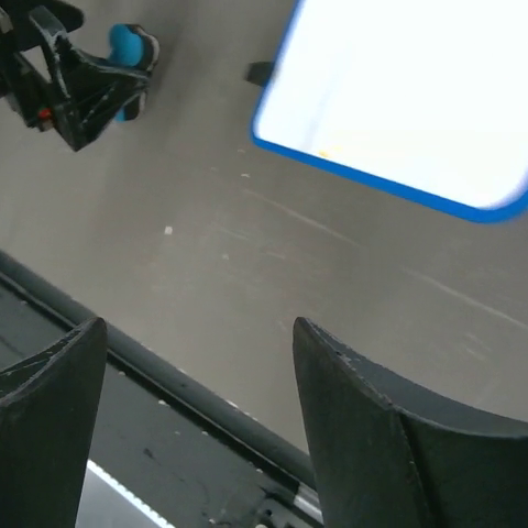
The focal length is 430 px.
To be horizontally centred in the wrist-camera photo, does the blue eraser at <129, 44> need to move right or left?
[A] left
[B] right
[B]
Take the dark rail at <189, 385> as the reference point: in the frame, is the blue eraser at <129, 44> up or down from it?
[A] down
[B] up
[B]
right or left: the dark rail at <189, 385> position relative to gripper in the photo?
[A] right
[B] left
[B]
